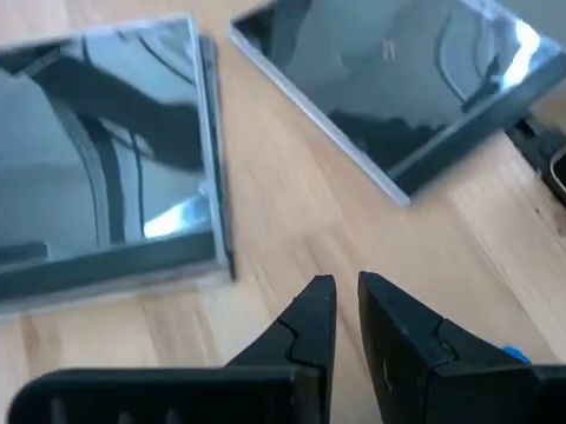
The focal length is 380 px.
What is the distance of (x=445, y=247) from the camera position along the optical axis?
0.514 ft

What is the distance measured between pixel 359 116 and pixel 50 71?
16.1cm

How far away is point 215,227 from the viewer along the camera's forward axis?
0.157 m

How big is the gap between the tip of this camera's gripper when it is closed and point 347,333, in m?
0.047

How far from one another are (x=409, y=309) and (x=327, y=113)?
0.425 feet

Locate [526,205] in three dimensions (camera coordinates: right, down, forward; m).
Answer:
(0.108, -0.003, 0.161)

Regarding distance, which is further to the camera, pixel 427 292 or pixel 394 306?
pixel 427 292

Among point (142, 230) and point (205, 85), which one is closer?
point (142, 230)

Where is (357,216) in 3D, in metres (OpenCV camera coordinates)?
(0.033, 0.002, 0.166)

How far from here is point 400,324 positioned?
0.072 m

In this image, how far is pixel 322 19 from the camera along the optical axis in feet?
0.709

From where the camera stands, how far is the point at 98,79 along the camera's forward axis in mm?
199

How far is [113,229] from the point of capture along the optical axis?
162 mm

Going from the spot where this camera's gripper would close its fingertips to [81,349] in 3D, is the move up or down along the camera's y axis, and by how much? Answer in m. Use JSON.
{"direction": "down", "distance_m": 0.034}

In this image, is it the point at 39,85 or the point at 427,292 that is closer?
the point at 427,292

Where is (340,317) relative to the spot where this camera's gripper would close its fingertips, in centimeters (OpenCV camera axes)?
(0.5, 2.1, 4.0)

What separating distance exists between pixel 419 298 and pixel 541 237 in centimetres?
6.1

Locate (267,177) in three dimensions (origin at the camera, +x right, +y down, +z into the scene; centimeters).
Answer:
(-0.7, -1.6, 17.9)

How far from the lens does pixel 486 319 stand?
0.143 meters

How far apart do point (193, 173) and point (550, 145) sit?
16.4 centimetres

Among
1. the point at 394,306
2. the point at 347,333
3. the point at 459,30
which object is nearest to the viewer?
the point at 394,306

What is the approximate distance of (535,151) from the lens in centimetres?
17.0

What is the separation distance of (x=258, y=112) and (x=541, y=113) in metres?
0.140

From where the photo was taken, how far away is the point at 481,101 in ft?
0.601

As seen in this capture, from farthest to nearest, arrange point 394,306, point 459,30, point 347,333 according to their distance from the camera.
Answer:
point 459,30, point 347,333, point 394,306

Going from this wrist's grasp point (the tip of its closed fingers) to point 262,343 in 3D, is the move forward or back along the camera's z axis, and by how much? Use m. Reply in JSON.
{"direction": "back", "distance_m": 0.042}

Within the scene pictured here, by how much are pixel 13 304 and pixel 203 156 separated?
0.311 ft
